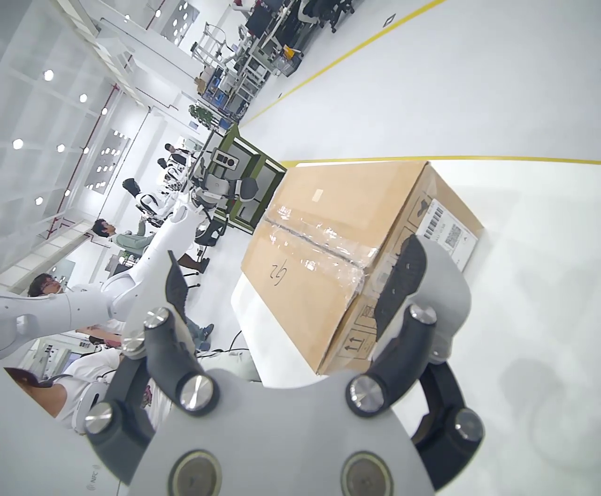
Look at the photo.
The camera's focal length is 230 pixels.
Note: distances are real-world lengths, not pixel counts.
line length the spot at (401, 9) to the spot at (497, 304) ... 287.3 cm
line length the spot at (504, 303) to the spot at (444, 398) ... 26.8 cm
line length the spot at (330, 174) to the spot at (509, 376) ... 32.4 cm
